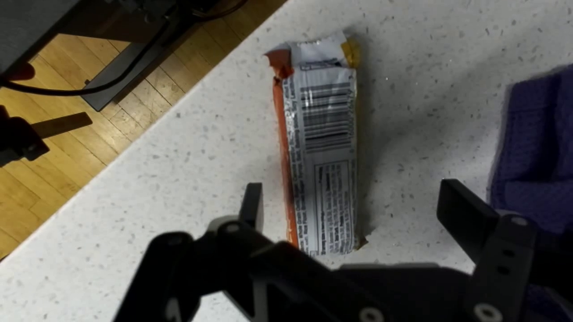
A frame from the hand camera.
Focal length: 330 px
Estimate the actual length of the orange-wrapped snack bar at [315, 65].
11.1 cm
Estimate the orange-wrapped snack bar at [315, 65]'s real width, not how big it looks in the image.
3.8 cm
What's the camera depth reading for the orange-wrapped snack bar at [315, 65]?
15.3 cm
